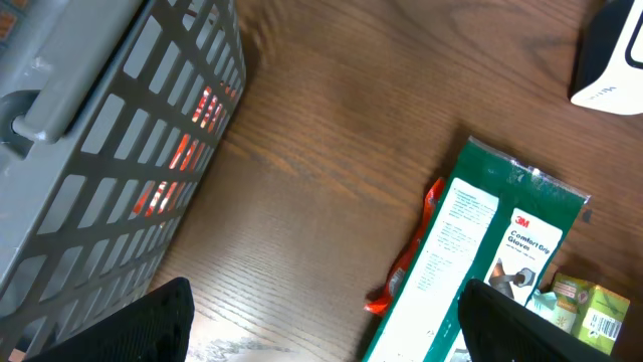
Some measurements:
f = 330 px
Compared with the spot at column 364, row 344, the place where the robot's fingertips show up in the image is higher.
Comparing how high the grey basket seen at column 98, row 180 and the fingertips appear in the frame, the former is higher.
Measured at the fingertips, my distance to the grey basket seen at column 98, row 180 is 4.6 in.
